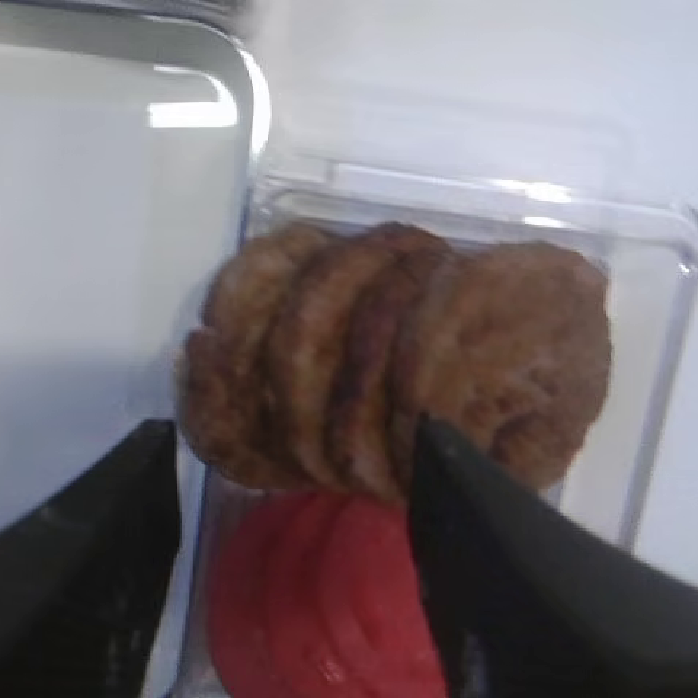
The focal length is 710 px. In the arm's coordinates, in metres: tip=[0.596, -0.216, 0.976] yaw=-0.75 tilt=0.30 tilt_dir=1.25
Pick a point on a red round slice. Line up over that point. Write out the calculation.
Red round slice: pixel (239, 647)
Spot straight below the gripper: (328, 382)
Error right in the image ~ -0.028 m
Error up in the image ~ -0.090 m
Image right, in the arm's axes = (cos(yaw), sin(yaw)) = (cos(-0.75), sin(-0.75)) = (0.732, -0.682)
Image up, in the arm's axes = (-sin(yaw), cos(yaw)) = (0.682, 0.732)
Move = error right * image right + error up * image up = -0.028 * (0.732, -0.682) + (-0.090) * (0.682, 0.732) = (-0.082, -0.047) m
New position = tip + move = (0.596, -0.216) + (-0.082, -0.047) = (0.514, -0.263) m
Length of the move = sqrt((-0.082)**2 + (-0.047)**2) = 0.095 m
Already lined up (within 0.02 m)? 0.095 >= 0.02, so no
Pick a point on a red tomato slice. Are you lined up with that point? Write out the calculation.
Red tomato slice: pixel (307, 658)
Spot straight below the gripper: (328, 382)
Error right in the image ~ -0.005 m
Error up in the image ~ -0.088 m
Image right, in the arm's axes = (cos(yaw), sin(yaw)) = (cos(-0.75), sin(-0.75)) = (0.732, -0.682)
Image up, in the arm's axes = (-sin(yaw), cos(yaw)) = (0.682, 0.732)
Move = error right * image right + error up * image up = -0.005 * (0.732, -0.682) + (-0.088) * (0.682, 0.732) = (-0.064, -0.061) m
New position = tip + move = (0.596, -0.216) + (-0.064, -0.061) = (0.532, -0.277) m
Length of the move = sqrt((-0.064)**2 + (-0.061)**2) = 0.088 m
Lined up (within 0.02 m)? 0.088 >= 0.02, so no
